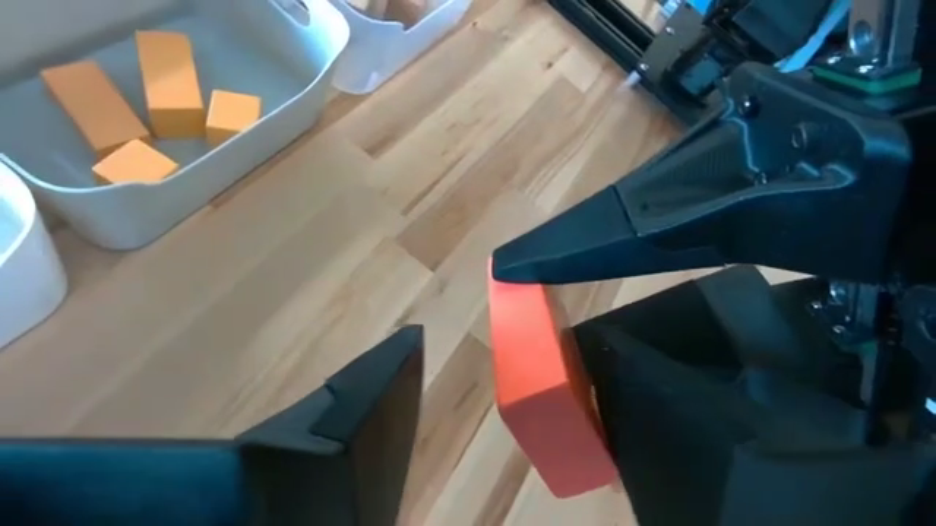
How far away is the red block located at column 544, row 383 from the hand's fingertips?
20 mm
